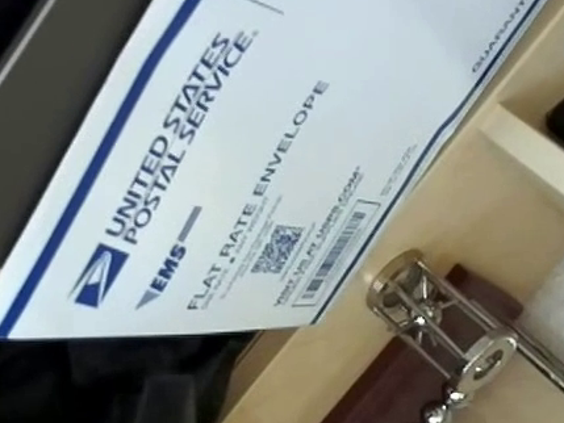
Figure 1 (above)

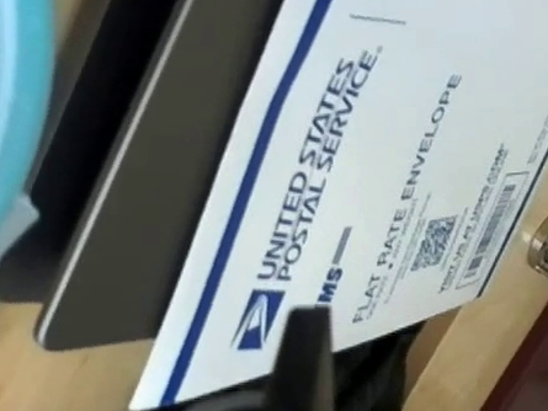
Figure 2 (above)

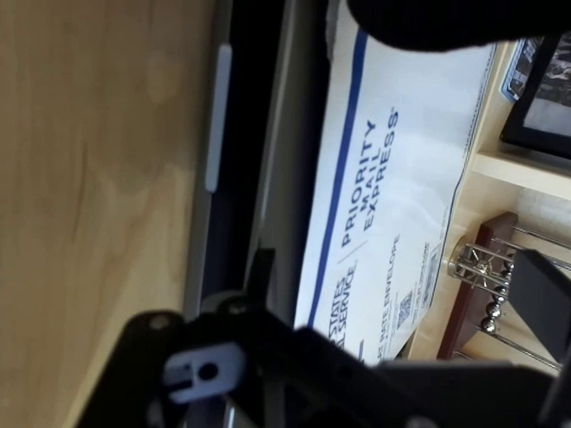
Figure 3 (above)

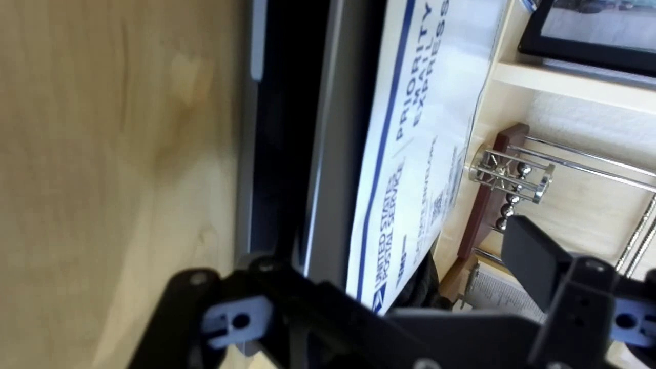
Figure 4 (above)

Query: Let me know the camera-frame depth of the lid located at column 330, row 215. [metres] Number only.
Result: 0.141
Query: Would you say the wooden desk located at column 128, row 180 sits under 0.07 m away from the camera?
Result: no
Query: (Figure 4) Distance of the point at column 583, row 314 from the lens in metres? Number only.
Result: 0.087
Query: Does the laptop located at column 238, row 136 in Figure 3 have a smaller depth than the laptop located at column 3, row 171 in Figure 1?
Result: yes
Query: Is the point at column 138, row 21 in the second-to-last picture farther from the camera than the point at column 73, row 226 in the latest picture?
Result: yes
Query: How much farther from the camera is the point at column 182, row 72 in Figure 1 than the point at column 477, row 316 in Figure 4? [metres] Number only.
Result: 0.217
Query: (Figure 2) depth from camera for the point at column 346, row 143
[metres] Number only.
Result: 0.297
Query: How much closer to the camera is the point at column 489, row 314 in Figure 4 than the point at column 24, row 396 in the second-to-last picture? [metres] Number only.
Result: 0.052
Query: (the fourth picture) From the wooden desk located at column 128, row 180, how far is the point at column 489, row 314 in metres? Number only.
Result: 0.114
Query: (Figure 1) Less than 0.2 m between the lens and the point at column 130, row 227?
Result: no
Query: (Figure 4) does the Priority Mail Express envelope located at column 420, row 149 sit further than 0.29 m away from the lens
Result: no
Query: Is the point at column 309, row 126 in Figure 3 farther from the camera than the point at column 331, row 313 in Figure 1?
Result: no
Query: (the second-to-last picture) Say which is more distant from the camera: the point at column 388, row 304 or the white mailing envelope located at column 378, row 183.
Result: point at column 388, row 304
